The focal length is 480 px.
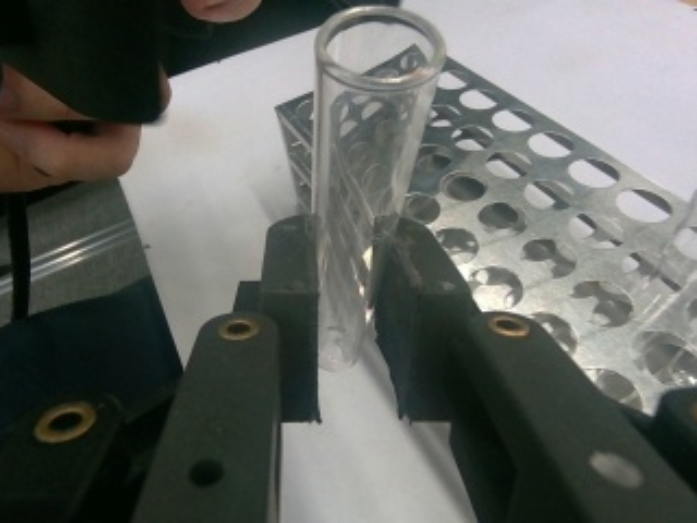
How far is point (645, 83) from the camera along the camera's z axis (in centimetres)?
36.3

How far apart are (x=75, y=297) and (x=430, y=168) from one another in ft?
3.782

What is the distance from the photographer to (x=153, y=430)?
0.219 ft

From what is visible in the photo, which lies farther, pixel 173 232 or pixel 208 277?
pixel 173 232

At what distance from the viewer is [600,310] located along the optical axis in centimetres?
15.8

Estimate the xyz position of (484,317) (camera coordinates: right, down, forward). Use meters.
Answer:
(0.022, 0.009, 0.078)

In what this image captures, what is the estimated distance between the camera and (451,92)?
24.6 cm

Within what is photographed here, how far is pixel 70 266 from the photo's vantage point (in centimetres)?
116.9

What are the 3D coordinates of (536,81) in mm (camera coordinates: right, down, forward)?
(144, -139, 376)

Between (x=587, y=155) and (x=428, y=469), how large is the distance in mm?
147

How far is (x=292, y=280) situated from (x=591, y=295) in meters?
0.121

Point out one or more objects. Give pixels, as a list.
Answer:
- clear glass test tube (371,173)

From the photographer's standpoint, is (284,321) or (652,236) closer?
(284,321)

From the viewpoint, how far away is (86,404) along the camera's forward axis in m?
0.060

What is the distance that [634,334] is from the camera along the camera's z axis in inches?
5.98

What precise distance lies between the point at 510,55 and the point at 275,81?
19.9 centimetres

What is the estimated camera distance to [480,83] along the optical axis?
0.250m

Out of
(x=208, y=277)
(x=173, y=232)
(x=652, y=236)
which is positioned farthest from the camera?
(x=173, y=232)
